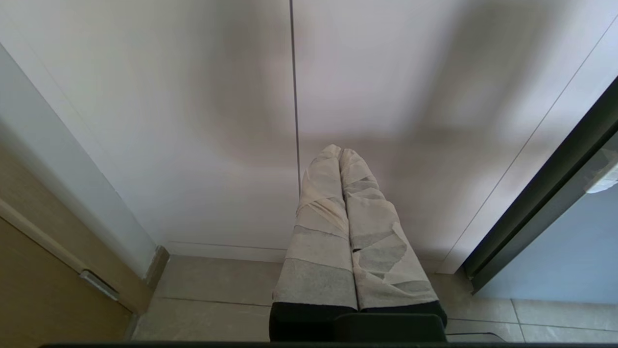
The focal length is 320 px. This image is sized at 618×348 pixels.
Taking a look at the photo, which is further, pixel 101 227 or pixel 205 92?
pixel 101 227

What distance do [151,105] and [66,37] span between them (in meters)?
0.154

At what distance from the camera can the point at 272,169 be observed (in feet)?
2.372

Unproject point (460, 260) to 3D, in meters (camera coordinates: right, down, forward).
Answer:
(0.495, 0.283, 1.029)

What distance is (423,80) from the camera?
0.520 m

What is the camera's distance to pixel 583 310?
103.4 centimetres

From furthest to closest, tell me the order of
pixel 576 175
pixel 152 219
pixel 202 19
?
1. pixel 152 219
2. pixel 576 175
3. pixel 202 19

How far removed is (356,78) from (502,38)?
21.8cm

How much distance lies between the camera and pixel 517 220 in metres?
0.786

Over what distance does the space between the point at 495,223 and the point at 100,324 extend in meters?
1.100

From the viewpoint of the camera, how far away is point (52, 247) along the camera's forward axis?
0.632 meters

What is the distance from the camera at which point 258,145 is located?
0.665m

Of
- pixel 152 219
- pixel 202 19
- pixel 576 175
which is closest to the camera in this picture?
pixel 202 19

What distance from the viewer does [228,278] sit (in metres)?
1.123

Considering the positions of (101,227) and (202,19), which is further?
(101,227)

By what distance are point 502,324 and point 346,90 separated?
0.976m

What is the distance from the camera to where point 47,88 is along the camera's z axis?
57.1 cm

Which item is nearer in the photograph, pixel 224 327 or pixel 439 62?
pixel 439 62

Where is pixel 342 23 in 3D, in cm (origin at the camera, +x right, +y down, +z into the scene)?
(4.7, -21.6, 45.7)

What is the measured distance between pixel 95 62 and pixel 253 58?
26.6cm

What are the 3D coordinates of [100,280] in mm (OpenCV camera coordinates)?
(-523, 268, 792)

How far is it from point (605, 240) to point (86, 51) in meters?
1.127

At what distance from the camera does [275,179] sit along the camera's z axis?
0.751 metres
